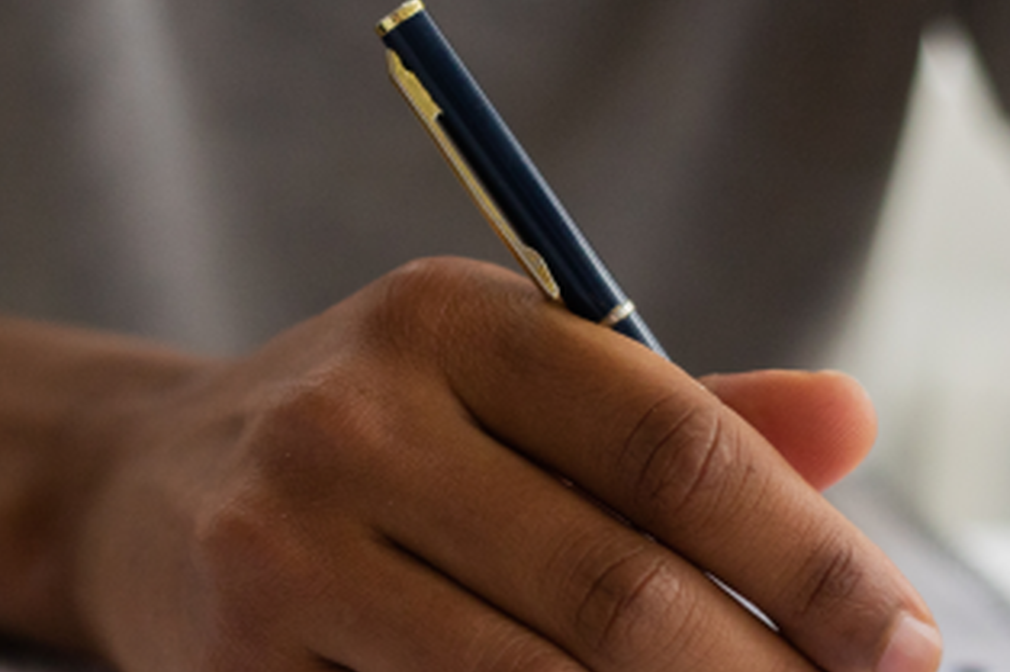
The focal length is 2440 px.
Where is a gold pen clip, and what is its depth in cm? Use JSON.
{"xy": [471, 178], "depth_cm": 33.1}
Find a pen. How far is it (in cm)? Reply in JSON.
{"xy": [577, 281], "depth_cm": 33.5}
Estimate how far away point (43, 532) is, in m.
0.412
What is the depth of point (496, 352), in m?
0.335
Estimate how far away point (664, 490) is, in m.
0.324
